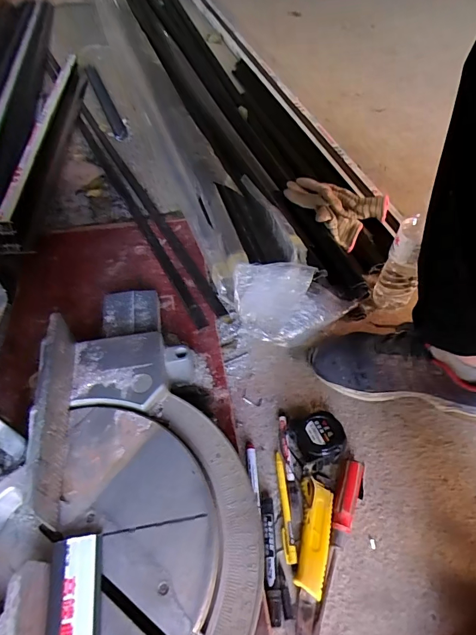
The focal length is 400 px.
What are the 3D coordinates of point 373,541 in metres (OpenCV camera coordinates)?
(0.161, 0.267, 0.474)

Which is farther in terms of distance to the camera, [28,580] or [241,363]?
[241,363]

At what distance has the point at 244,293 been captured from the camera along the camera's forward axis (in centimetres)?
60.8

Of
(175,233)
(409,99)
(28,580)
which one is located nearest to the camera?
(28,580)

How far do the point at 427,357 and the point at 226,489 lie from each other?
31.4 centimetres

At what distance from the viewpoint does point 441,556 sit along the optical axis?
0.474m

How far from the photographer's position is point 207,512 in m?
0.393

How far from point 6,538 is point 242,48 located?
1422 millimetres

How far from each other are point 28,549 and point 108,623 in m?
0.101

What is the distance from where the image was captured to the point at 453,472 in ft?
1.737

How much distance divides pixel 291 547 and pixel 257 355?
27.1 centimetres

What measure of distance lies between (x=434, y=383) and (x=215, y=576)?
0.369 meters

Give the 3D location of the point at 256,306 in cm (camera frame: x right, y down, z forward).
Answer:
(2.8, -1.7, 60.3)

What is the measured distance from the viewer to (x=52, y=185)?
2.699ft

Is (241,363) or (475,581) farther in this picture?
(241,363)

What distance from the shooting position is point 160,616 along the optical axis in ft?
1.126

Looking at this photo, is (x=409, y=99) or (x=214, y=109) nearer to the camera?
(x=214, y=109)

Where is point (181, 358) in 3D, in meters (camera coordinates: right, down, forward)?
(-0.074, 0.053, 0.518)

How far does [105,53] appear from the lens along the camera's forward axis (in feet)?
3.996

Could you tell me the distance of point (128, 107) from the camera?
1.052 metres

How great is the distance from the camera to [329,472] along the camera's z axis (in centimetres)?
52.5

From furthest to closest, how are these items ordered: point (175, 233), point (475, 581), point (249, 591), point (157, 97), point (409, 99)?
1. point (409, 99)
2. point (157, 97)
3. point (175, 233)
4. point (475, 581)
5. point (249, 591)

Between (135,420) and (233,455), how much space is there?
0.117 meters
